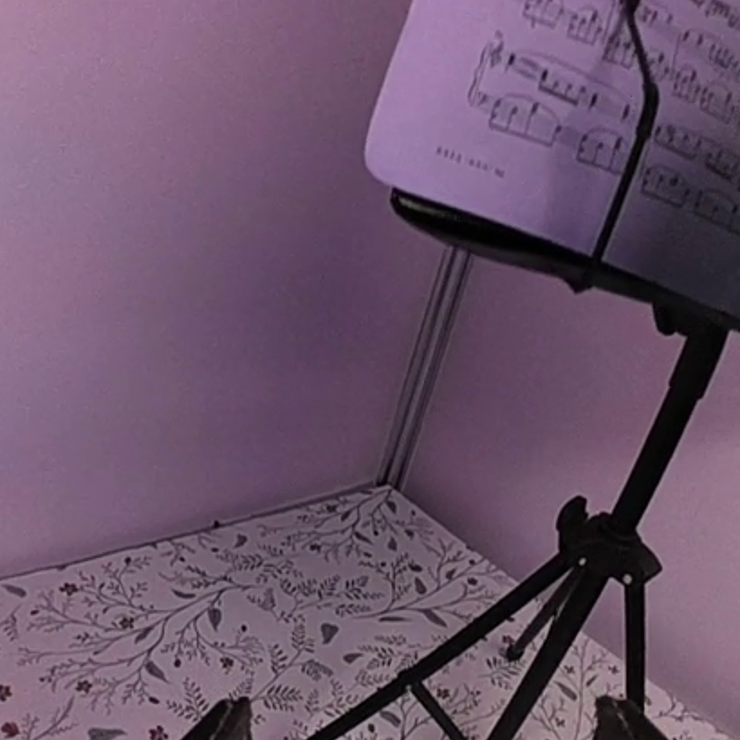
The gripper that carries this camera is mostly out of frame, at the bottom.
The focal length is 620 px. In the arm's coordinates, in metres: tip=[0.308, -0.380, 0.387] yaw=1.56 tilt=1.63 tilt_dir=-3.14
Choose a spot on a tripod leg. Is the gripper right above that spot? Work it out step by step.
Tripod leg: at (574, 614)
Going straight down, the gripper lands: below the image
Error right in the image ~ 0.153 m
Error up in the image ~ 0.249 m
Image right, in the arm's axes = (cos(yaw), sin(yaw)) = (cos(1.56), sin(1.56)) = (0.011, 1.000)
Image up, in the arm's axes = (-sin(yaw), cos(yaw)) = (-1.000, 0.011)
Move = error right * image right + error up * image up = 0.153 * (0.011, 1.000) + 0.249 * (-1.000, 0.011) = (-0.247, 0.156) m
Goal = tip + move = (0.308, -0.380) + (-0.247, 0.156) = (0.061, -0.224) m
Distance to move = sqrt((-0.247)**2 + 0.156**2) = 0.292 m
Lined up (within 0.02 m)? 0.292 >= 0.02, so no
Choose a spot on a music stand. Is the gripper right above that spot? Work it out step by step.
Music stand: at (601, 547)
Going straight down, the gripper lands: below the image
Error right in the image ~ 0.142 m
Error up in the image ~ 0.239 m
Image right, in the arm's axes = (cos(yaw), sin(yaw)) = (cos(1.56), sin(1.56)) = (0.011, 1.000)
Image up, in the arm's axes = (-sin(yaw), cos(yaw)) = (-1.000, 0.011)
Move = error right * image right + error up * image up = 0.142 * (0.011, 1.000) + 0.239 * (-1.000, 0.011) = (-0.237, 0.145) m
Goal = tip + move = (0.308, -0.380) + (-0.237, 0.145) = (0.071, -0.235) m
Distance to move = sqrt((-0.237)**2 + 0.145**2) = 0.278 m
Lined up (within 0.02 m)? 0.278 >= 0.02, so no
